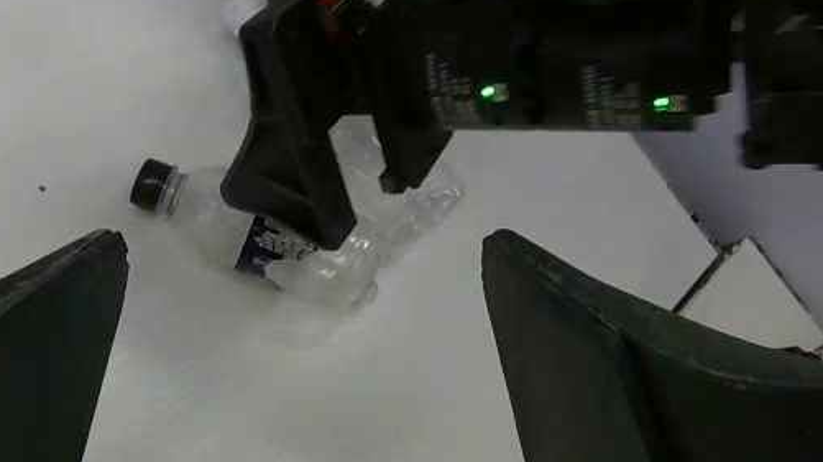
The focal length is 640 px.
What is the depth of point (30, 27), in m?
0.420
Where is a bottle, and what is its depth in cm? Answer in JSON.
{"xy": [247, 244], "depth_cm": 36.7}
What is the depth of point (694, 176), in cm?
67.1
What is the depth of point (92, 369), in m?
0.129
